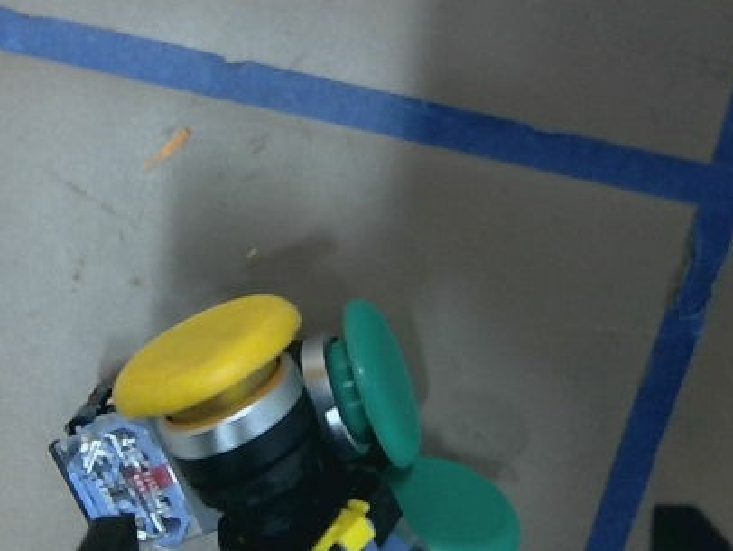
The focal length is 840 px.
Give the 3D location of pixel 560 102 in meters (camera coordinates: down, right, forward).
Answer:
(-0.040, 0.045, 0.193)

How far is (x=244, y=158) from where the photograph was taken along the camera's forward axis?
19.6 centimetres

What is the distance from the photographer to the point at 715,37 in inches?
7.48

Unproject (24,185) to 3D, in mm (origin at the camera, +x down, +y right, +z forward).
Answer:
(-22, -83, 197)

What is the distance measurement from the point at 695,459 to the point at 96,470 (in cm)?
14.7

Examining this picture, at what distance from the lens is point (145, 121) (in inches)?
7.62

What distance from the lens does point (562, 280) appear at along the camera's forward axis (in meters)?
0.21

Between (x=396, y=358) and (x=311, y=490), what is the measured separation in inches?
1.56

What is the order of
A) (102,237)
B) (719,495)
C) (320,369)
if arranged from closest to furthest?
1. (320,369)
2. (102,237)
3. (719,495)

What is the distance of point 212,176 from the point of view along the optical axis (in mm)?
197

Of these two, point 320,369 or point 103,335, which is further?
point 103,335

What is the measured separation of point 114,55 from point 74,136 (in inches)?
0.86

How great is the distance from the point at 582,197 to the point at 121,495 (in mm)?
127

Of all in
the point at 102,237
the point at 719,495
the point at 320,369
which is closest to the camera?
the point at 320,369

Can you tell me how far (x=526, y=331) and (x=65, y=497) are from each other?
12.7cm

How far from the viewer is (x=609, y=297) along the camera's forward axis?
20.7cm

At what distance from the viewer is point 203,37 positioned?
0.618 feet

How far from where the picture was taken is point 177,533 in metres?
0.19

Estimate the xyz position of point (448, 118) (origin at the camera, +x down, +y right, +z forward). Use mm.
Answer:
(-37, 19, 194)

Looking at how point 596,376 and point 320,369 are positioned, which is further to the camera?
point 596,376

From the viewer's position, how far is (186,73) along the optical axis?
0.19m

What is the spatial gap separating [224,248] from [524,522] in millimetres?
106
